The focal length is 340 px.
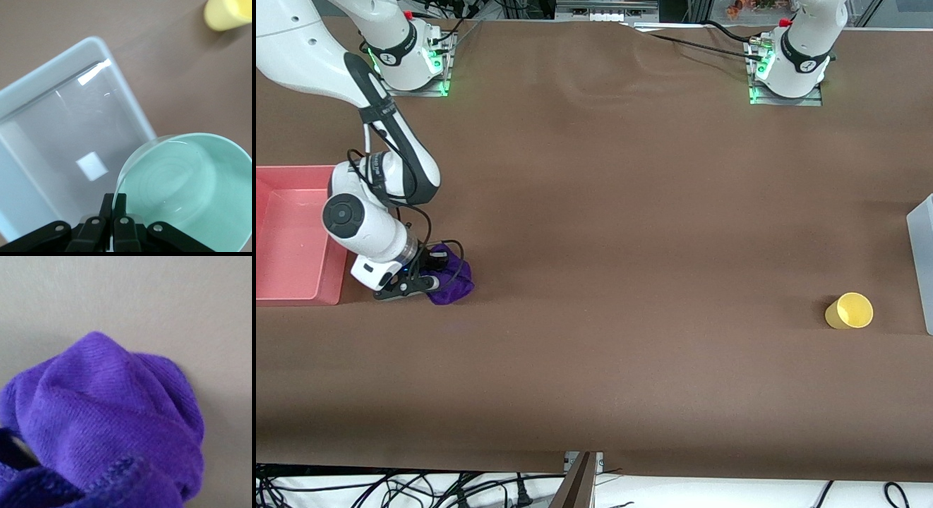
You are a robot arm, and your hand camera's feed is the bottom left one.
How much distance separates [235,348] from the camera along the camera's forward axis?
16.4 cm

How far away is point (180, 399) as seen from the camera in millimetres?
157

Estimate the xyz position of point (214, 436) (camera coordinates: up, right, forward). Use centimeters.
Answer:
(-2.8, 4.6, 17.1)

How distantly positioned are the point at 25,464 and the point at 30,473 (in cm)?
4.8

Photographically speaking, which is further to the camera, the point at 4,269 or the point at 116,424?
the point at 4,269

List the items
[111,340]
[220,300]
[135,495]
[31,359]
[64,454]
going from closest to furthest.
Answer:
[135,495], [64,454], [111,340], [220,300], [31,359]

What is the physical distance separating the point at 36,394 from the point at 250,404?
10.3 cm

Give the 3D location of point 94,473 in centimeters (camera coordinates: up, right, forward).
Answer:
(-3.0, -1.0, 11.1)

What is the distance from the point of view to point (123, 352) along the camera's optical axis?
13.9 centimetres

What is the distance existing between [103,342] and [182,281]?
0.055 meters

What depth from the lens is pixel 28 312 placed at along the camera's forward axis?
0.181m

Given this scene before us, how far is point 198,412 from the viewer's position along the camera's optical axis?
15.9cm

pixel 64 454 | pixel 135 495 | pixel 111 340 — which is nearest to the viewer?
pixel 135 495

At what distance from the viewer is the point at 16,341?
0.184 m

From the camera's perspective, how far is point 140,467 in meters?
0.101

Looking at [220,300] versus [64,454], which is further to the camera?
[220,300]

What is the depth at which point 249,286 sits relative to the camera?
0.160 meters

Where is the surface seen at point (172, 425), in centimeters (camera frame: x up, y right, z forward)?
(-1.7, 1.8, 12.5)

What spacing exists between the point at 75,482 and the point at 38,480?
12mm

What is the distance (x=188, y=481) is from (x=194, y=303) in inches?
3.45

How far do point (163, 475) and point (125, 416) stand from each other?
0.026 meters

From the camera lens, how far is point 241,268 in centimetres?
15.9

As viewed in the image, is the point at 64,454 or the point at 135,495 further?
the point at 64,454
